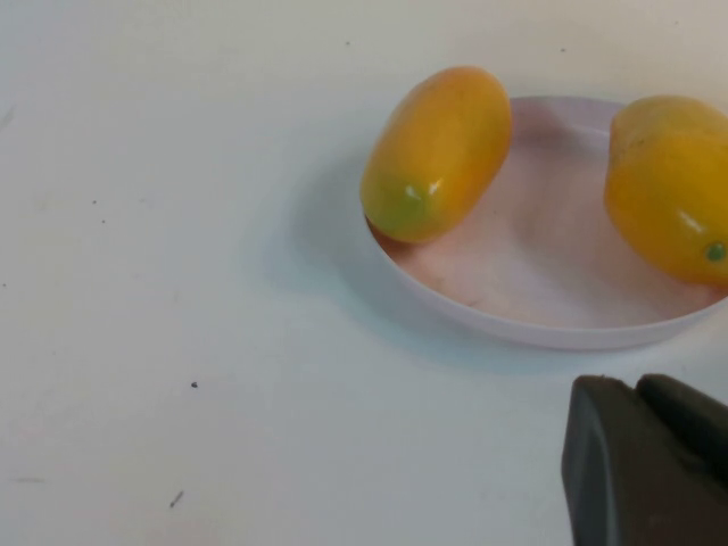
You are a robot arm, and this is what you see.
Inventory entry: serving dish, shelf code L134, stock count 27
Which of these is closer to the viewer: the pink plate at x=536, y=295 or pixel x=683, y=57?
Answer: The pink plate at x=536, y=295 sits closer.
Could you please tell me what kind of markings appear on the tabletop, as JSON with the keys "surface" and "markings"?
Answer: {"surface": "tabletop", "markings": "small scattered dark specks"}
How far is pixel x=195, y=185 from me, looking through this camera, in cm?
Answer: Around 38.7 centimeters.
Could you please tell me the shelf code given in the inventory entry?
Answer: Shelf code L134
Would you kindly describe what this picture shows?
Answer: Two yellow-orange fruits rest on a pale pink plate on a whitish tabletop, with part of a dark gripper at the lower right.
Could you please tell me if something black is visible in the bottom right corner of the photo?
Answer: Yes, there is something black in the bottom right corner.
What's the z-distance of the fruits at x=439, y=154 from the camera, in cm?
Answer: The fruits at x=439, y=154 sits about 29.0 centimeters away.
